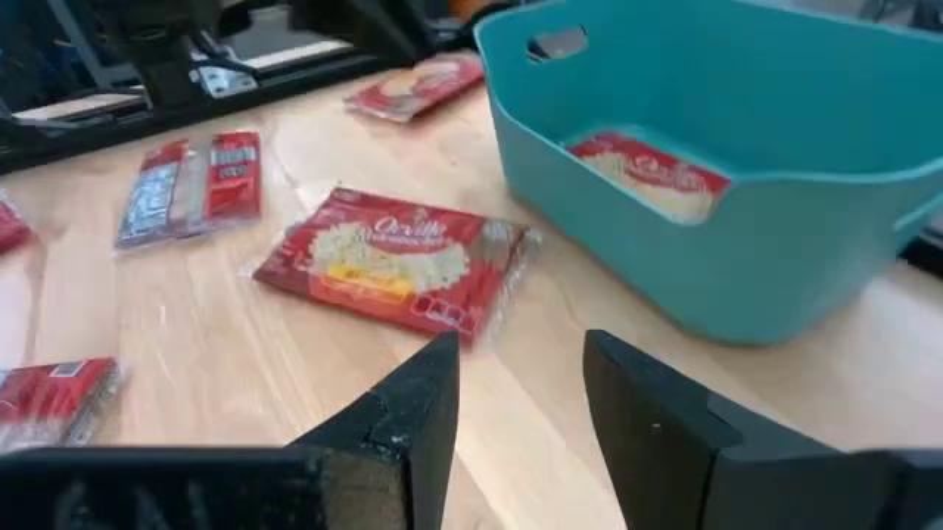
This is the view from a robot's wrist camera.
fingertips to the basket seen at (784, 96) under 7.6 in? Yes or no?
no
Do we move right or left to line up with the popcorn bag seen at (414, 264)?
Left.
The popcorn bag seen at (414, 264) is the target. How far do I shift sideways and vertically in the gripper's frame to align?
Move the gripper 4.9 cm left and 5.2 cm down.
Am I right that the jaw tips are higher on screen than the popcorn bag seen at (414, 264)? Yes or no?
No.
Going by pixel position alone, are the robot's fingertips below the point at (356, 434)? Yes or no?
No.
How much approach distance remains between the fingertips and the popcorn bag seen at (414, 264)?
19.4 cm along the approach axis.
